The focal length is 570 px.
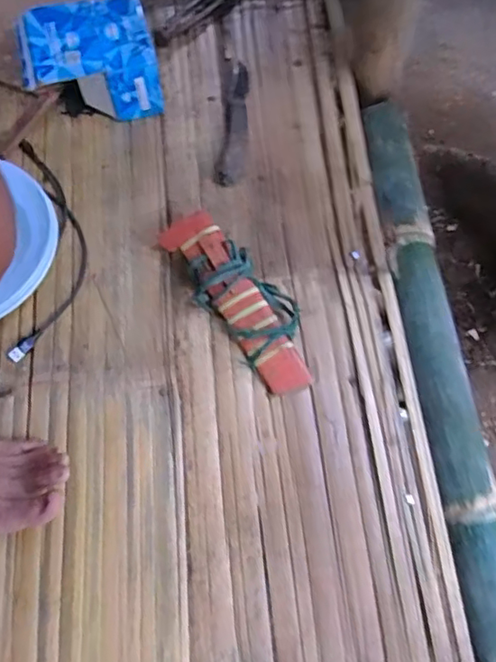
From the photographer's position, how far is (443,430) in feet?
1.974

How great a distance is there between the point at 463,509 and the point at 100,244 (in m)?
0.499

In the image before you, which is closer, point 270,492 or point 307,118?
point 270,492

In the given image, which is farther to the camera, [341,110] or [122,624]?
[341,110]

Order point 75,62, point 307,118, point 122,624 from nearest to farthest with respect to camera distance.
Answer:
point 122,624, point 75,62, point 307,118

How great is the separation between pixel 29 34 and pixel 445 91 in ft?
4.331

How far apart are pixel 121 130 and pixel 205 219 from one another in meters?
0.207

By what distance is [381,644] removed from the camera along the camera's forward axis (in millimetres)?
515

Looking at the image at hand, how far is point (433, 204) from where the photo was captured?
5.085ft

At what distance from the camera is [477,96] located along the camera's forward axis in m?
1.682

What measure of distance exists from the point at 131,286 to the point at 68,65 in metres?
0.276

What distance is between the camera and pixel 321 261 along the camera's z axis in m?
0.675

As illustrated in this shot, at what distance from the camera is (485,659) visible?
1.707 ft

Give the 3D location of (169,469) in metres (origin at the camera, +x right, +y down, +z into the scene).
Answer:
(-0.080, 0.142, 0.578)

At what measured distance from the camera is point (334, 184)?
720mm

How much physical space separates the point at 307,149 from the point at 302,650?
1.896 feet

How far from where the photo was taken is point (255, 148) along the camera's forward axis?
2.415ft

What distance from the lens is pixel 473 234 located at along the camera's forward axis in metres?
1.462

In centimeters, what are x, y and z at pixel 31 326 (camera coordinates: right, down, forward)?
(-24.1, -0.5, 63.2)

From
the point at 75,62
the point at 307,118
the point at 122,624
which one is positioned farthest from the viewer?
the point at 307,118

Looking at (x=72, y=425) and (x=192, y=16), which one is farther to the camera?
(x=192, y=16)

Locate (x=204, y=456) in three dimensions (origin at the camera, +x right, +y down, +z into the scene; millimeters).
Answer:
(-45, 130, 583)

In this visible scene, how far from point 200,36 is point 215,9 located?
2.44 inches
